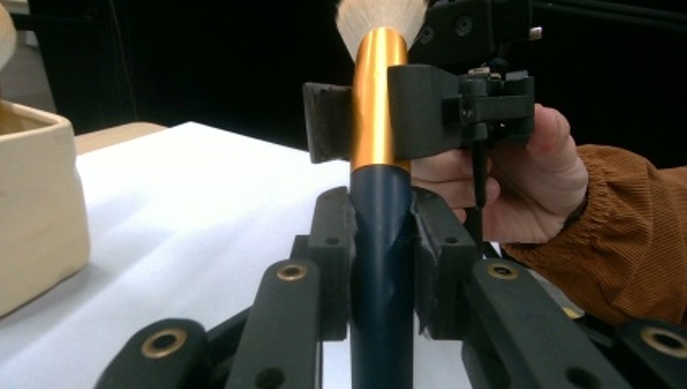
1. Need depth of the dark blue handle at (381,268) from the camera. No need to be exact.
The camera sees the dark blue handle at (381,268) at a depth of 77 mm.
2. What's the distance from my viewpoint to point (203,208)? No need to be exact.
From the lens, point (203,208) is about 359 mm away.
3. Going by depth from the camera, is point (402,370) the nearer one relative to point (459,17)?
Yes.
4. Calculate the distance from the gold ferrule at (376,98) to point (598,297). No need to be exact.
The 3D distance between the gold ferrule at (376,98) and point (598,297) comes to 243 mm.
5. Which is farther away in this picture, the gold ferrule at (376,98) or point (598,297)?
Of the gold ferrule at (376,98) and point (598,297), the one farther from the camera is point (598,297).
6. Point (347,229) or point (663,182): which one is nearer the camera?
Comparing how far point (347,229) and point (663,182) are from the camera, the nearer is point (347,229).
7. What's the distance to point (130,68) from the camera position? No need to be exact.
From where the picture was taken, point (130,68) is about 1261 mm away.
